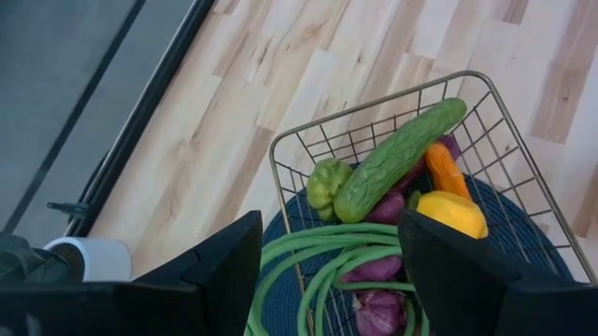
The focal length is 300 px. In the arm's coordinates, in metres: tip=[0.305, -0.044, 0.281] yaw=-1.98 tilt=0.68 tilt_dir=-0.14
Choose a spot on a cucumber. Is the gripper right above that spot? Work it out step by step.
Cucumber: pixel (397, 158)
Where the gripper would land: (354, 248)
Gap right in the picture ≈ 0.044 m
Gap up in the picture ≈ 0.081 m
Picture right, in the arm's axes = (cos(yaw), sin(yaw)) = (cos(-1.98), sin(-1.98)) = (-0.398, -0.917)
Picture up, in the arm's axes = (-sin(yaw), cos(yaw)) = (0.917, -0.398)
Move = gap right * picture right + gap up * picture up = 0.044 * (-0.398, -0.917) + 0.081 * (0.917, -0.398) = (0.057, -0.073) m
New position = tip + move = (0.305, -0.044) + (0.057, -0.073) = (0.362, -0.117) m
Distance to move = sqrt(0.057^2 + (-0.073)^2) = 0.093 m
Lined up (within 0.02 m)? 0.093 >= 0.02, so no
